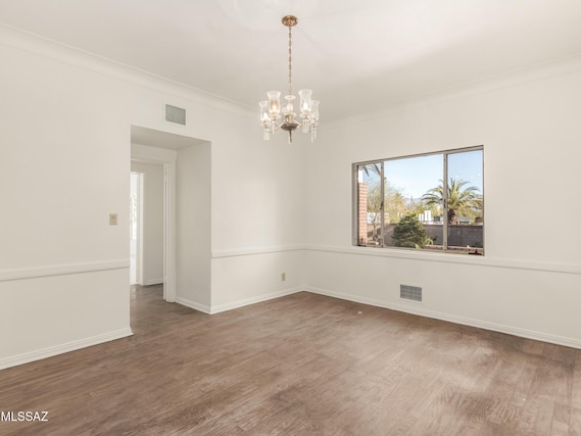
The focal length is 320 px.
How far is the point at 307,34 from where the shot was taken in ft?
9.55

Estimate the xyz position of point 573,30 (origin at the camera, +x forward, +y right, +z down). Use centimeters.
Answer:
(292, 255, -170)

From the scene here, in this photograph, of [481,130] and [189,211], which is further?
[189,211]

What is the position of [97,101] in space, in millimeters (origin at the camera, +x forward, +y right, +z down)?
(3464, -2106, -1269)

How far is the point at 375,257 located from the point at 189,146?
132 inches

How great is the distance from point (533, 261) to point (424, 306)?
143 centimetres

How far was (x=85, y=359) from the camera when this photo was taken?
305cm

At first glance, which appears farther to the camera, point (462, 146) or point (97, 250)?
point (462, 146)

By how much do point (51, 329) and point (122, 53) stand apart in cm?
287

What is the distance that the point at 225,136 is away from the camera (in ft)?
15.5

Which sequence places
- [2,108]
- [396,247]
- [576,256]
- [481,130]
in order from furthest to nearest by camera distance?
[396,247]
[481,130]
[576,256]
[2,108]

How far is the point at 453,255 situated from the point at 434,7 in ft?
9.54

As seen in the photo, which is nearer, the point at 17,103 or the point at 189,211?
the point at 17,103

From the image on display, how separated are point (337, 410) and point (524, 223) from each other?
3.06 m

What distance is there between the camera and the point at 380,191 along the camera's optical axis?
5150 mm

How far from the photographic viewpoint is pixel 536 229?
3.64 m

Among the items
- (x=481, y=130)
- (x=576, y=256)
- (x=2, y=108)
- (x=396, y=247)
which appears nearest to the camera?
(x=2, y=108)

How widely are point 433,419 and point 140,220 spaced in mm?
5905

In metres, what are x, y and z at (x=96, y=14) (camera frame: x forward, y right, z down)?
(2.66, -1.63, -1.70)

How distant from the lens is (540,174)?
11.8ft

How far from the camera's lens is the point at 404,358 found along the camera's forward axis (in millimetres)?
3140

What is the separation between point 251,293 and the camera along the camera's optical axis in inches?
201

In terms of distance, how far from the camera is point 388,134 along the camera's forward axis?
4.90 m
